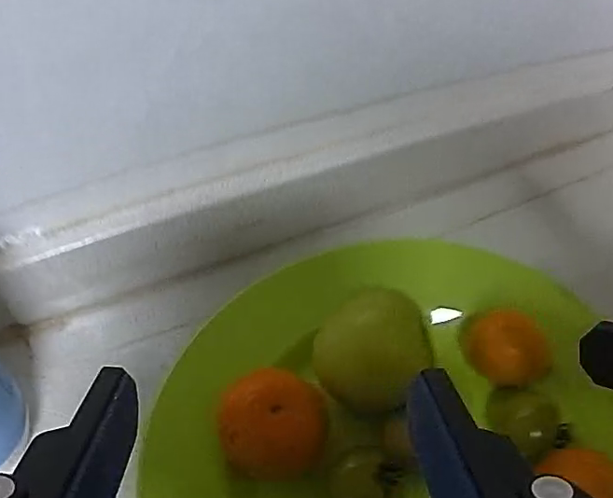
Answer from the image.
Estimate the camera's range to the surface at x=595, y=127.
Roughly 36.0 centimeters from the viewpoint.
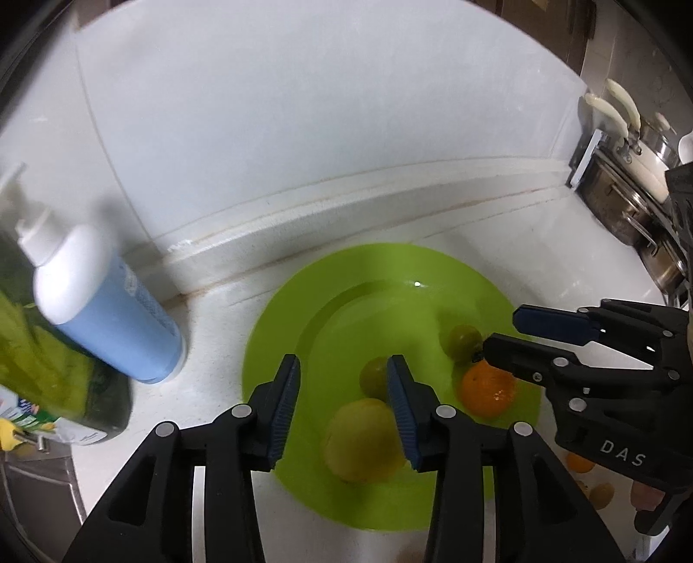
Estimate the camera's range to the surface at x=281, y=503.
Roughly 13.0 centimeters from the viewpoint.
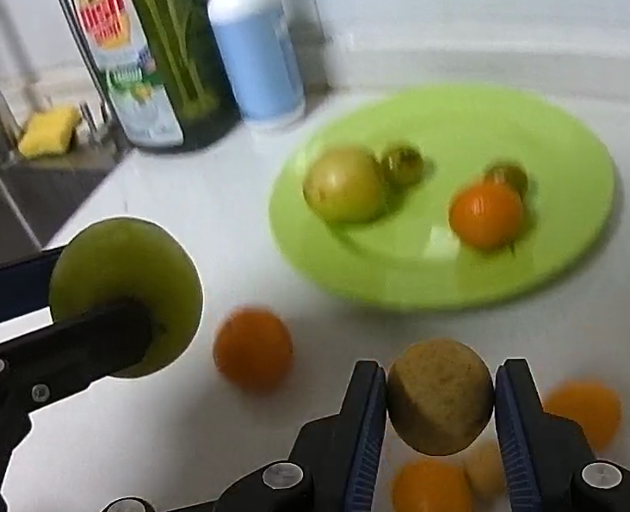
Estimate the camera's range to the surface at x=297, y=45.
Roughly 47.5 centimeters from the viewpoint.
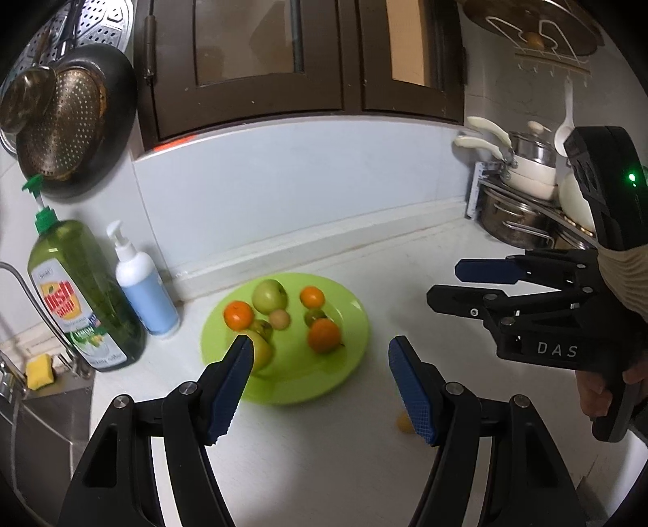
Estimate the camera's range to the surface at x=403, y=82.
Roughly 40.1 centimeters from the viewpoint.
